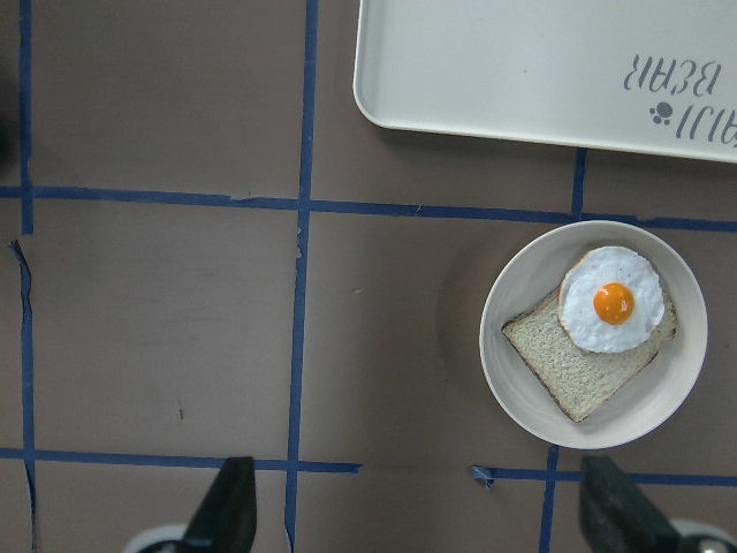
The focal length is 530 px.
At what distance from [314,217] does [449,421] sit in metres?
0.224

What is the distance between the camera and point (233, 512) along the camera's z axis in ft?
0.406

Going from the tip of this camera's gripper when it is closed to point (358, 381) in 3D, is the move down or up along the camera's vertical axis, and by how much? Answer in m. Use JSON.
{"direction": "down", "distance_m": 0.039}

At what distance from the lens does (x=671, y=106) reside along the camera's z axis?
0.467m

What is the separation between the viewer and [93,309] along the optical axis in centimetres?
47.9

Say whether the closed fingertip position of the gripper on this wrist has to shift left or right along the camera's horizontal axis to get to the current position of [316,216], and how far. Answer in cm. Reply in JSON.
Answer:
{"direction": "left", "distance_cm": 6.3}

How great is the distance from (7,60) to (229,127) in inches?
7.80

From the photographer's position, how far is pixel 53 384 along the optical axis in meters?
0.485

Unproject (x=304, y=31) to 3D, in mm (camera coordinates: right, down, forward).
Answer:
(-59, -209, 457)

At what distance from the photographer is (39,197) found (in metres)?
0.468

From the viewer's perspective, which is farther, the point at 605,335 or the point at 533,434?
the point at 533,434

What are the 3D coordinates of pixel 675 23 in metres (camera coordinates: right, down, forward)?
(0.262, -0.219, 0.460)

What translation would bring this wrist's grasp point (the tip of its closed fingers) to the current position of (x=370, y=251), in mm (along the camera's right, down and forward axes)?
(-15, -80, 317)

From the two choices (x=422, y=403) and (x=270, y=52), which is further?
(x=422, y=403)

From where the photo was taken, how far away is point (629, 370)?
1.549 feet

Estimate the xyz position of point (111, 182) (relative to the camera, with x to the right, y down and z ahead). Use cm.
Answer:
(-23.1, -8.2, 46.8)

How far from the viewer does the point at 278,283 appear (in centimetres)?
47.9

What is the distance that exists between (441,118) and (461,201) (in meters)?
0.074

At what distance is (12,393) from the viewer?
486 millimetres

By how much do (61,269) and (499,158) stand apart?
40.1 cm

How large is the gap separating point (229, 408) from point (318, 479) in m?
0.106

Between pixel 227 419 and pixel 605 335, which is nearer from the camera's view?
pixel 605 335

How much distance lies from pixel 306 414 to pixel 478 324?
0.584 feet

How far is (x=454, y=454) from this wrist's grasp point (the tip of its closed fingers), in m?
0.360

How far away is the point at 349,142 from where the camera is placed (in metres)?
0.467
